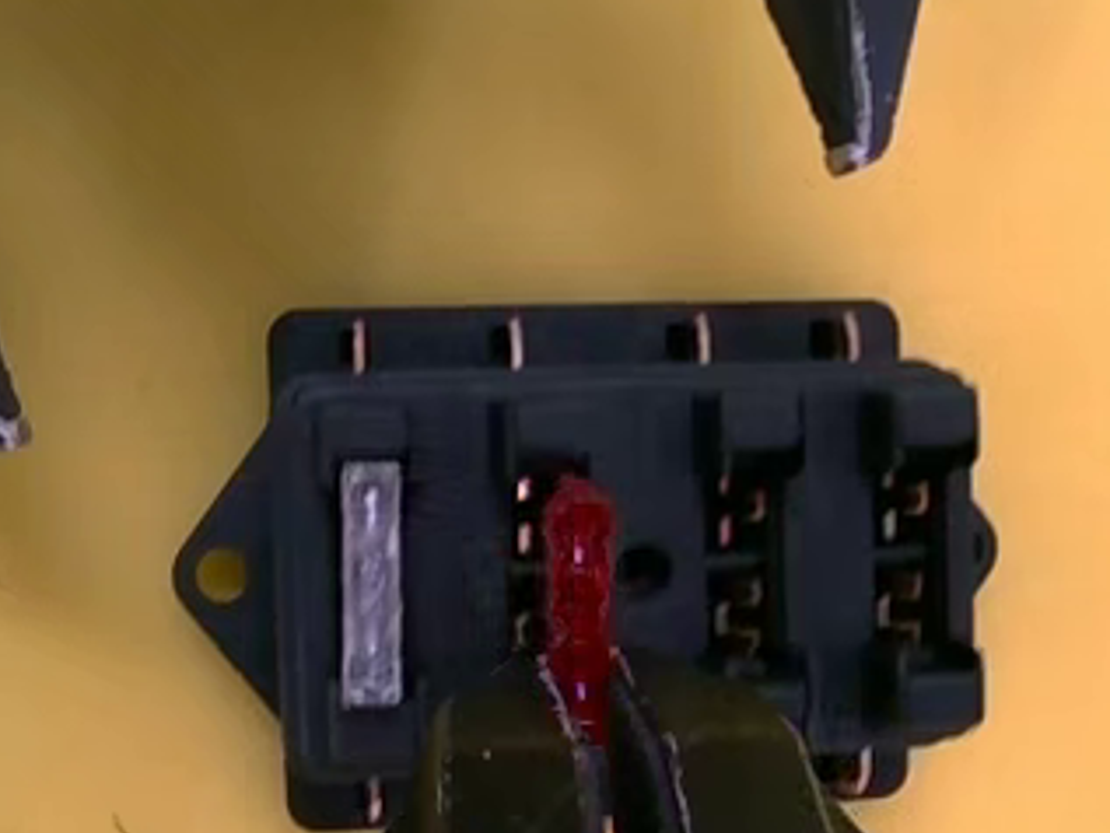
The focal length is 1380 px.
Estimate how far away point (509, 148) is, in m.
0.143
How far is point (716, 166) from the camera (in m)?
0.147
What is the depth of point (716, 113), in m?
0.146
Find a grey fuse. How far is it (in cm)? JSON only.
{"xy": [369, 582], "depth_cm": 12.2}
